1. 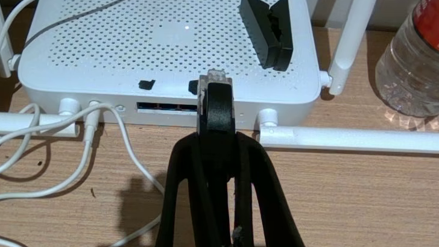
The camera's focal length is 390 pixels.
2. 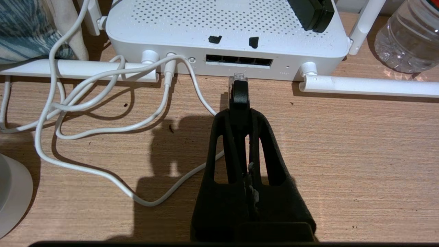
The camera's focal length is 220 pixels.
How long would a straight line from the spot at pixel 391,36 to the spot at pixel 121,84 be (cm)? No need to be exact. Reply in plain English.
Best guess: 25 centimeters.
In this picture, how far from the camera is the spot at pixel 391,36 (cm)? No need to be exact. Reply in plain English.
The depth is 21 centimeters.
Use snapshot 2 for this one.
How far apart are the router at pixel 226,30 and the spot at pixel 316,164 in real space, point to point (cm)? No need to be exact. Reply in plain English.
Around 13 centimeters, point to point.
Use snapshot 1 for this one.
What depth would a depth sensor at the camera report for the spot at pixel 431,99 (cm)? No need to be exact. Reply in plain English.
Somewhere near 28 centimeters.
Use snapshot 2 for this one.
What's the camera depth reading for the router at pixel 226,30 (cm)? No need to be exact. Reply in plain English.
Maybe 18 centimeters.
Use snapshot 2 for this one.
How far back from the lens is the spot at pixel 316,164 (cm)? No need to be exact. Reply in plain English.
It's 17 centimeters away.
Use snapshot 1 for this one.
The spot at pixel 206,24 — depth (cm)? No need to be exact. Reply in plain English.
Its depth is about 28 centimeters.
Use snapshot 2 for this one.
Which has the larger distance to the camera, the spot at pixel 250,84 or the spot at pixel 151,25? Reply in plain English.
Farther: the spot at pixel 250,84
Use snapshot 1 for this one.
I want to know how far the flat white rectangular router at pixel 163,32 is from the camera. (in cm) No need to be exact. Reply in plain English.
That's 28 centimeters.
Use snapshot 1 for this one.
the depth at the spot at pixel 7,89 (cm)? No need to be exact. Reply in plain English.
Depth: 28 centimeters.
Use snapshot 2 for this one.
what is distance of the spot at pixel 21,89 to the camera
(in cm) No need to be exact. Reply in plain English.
18 centimeters from the camera.
